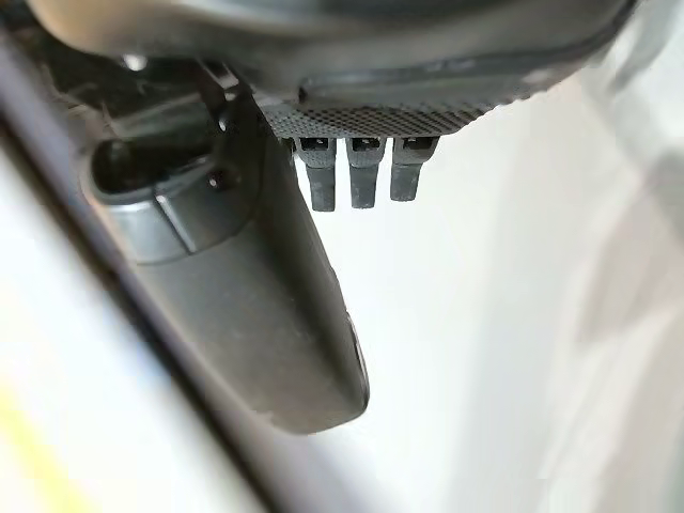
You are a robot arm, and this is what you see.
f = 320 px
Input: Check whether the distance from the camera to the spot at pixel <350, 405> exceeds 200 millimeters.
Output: no
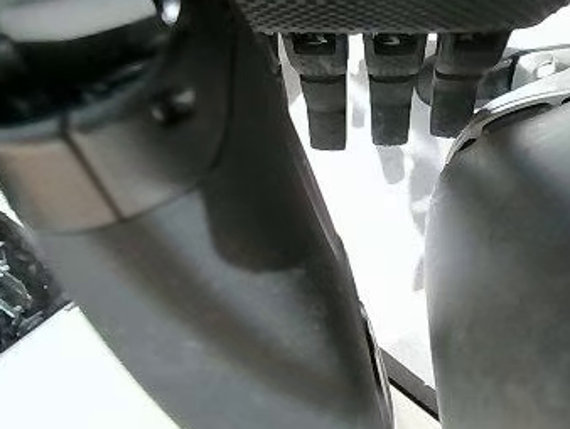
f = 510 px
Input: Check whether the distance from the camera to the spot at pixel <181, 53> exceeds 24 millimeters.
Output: yes
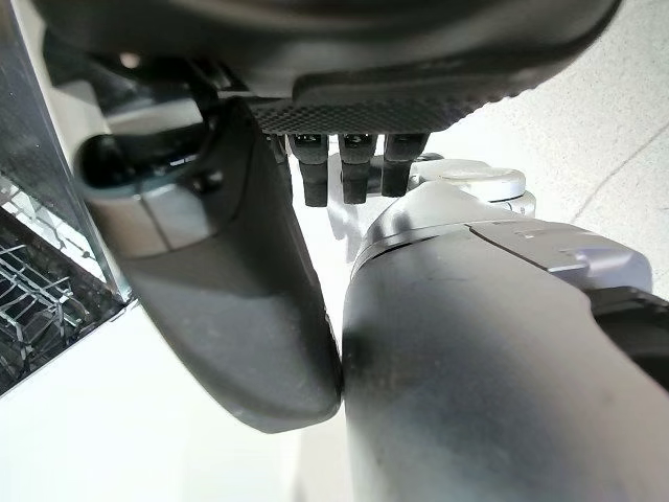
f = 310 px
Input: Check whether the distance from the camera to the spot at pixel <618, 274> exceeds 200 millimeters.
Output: no
